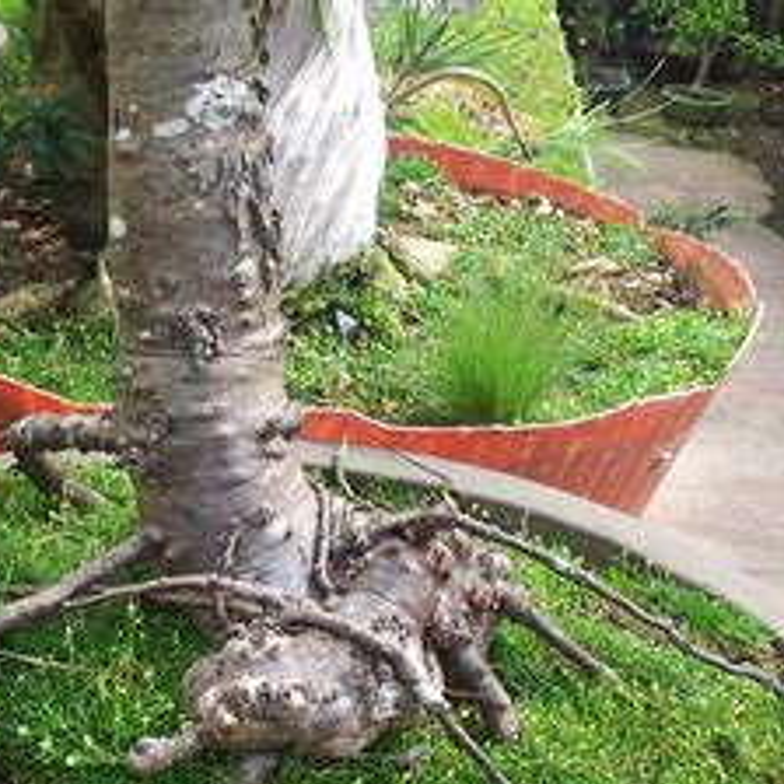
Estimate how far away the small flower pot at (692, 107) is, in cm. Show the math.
Edge pixels: (662, 102), (733, 107)
True size ≈ 32.8 cm
Size in the image = sqrt((733 - 662)^2 + (107 - 102)^2) = 71 px
Focal length ≈ 1600 px
Depth = focal length * true size / size in the image = 1600 * 32.8 / 71 = 739.2 cm
